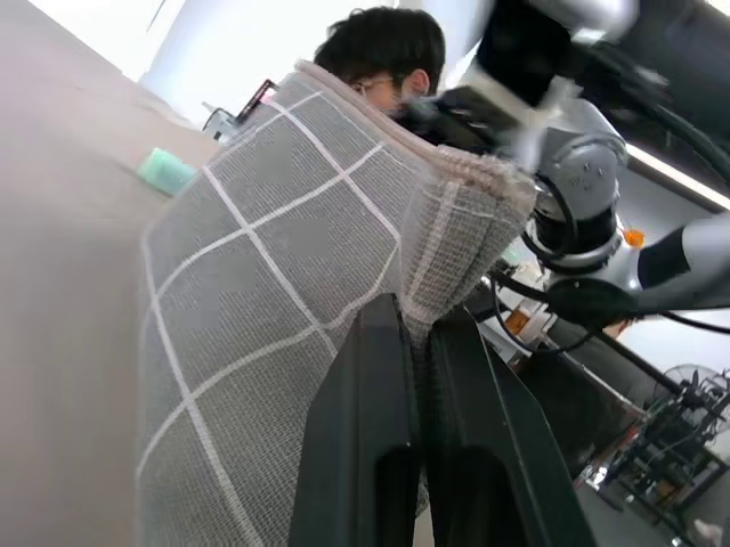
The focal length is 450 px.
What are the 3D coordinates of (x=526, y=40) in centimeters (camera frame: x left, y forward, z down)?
(-7.0, 19.4, -10.3)

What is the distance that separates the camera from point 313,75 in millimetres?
205

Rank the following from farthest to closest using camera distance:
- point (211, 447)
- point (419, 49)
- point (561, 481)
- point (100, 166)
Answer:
point (419, 49)
point (100, 166)
point (211, 447)
point (561, 481)

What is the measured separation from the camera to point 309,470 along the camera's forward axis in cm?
6.0

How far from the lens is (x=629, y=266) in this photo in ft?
1.159

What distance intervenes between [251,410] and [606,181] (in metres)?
0.270

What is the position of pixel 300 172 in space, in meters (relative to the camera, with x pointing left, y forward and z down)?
(0.025, 0.166, -0.038)

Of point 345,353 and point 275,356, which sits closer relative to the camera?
point 345,353

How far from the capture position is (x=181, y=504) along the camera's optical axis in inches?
3.81

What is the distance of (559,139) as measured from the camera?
0.264 m

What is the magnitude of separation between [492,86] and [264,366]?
172 mm

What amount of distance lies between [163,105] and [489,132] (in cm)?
72.9

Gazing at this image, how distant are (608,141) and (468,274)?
241 millimetres

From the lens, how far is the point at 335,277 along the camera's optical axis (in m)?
0.128

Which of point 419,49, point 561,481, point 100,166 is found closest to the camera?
point 561,481

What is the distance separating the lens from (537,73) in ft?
0.667

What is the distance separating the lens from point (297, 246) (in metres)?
0.142

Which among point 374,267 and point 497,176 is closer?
point 497,176

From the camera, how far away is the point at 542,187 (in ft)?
0.954

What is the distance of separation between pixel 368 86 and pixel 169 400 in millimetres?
864

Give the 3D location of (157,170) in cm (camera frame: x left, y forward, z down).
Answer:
(15.0, 32.0, -7.5)

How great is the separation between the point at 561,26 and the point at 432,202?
16.9cm

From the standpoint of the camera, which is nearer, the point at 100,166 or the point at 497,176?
the point at 497,176
